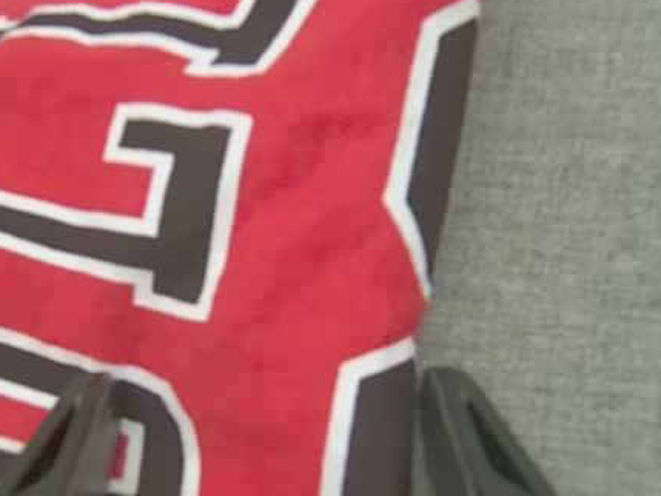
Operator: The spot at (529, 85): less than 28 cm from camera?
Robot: Yes.
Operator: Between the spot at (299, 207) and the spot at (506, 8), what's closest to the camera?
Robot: spot at (299, 207)
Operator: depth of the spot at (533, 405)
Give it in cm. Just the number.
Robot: 9.8
